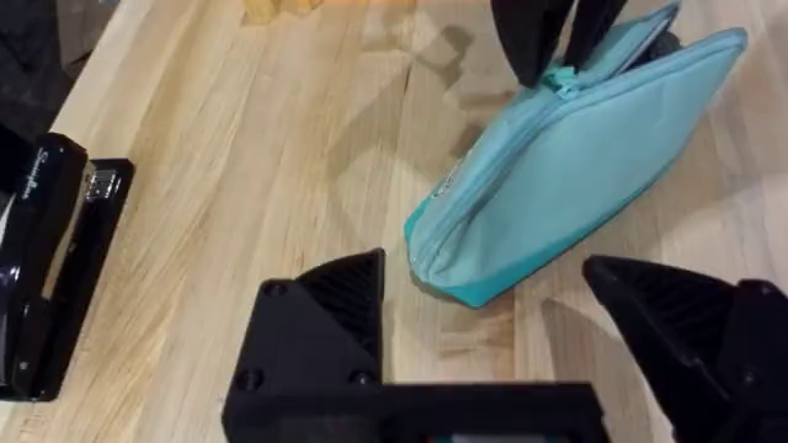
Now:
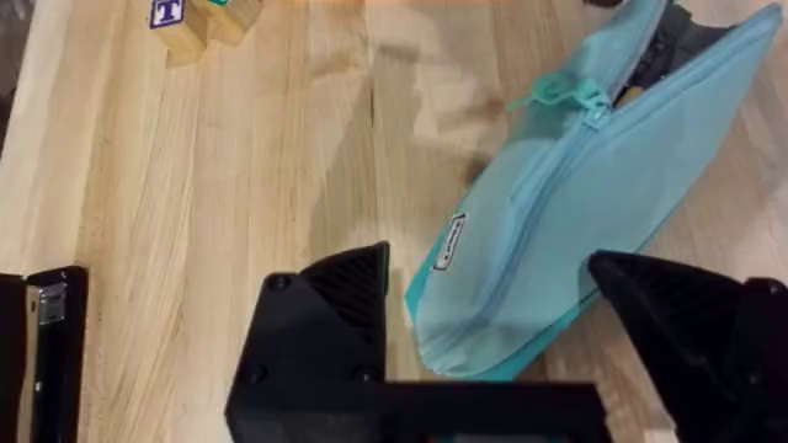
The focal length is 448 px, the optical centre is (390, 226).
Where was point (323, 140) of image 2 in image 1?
[360, 99]
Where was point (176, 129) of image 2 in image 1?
[238, 72]
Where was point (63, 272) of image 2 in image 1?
[115, 163]
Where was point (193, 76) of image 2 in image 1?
[262, 34]
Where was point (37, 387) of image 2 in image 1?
[71, 247]
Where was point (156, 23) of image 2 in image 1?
out of view
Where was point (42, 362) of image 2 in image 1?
[80, 227]
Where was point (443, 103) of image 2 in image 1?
[467, 88]
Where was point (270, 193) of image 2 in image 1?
[306, 132]
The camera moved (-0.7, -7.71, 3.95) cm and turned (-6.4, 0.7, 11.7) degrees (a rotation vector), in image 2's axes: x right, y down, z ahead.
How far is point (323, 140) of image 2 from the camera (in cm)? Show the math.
Match in image 1: (360, 99)
Lens distortion: small
Without the rotation = (360, 99) rotated by (6.4, -0.7, -11.7) degrees = (322, 53)
Disparity in y = 53 - 140 = -87 px
Pixels from centre = 53 - 226 = -173 px
Depth = (focal length · move down - pixels from centre · move ahead) / disparity = (448 · (-7.71) - (-173) · 3.95) / (-87) = (-3454.08 - (-683.35)) / (-87) = -2770.73 / (-87) = 31.8 cm
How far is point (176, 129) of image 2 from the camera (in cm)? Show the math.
Match in image 1: (238, 72)
Lens distortion: small
Without the rotation = (238, 72) rotated by (6.4, -0.7, -11.7) degrees = (191, 50)
Disparity in y = 50 - 129 = -79 px
Pixels from centre = 50 - 226 = -176 px
Depth = (focal length · move down - pixels from centre · move ahead) / disparity = (448 · (-7.71) - (-176) · 3.95) / (-79) = (-3454.08 - (-695.2)) / (-79) = -2758.88 / (-79) = 34.9 cm
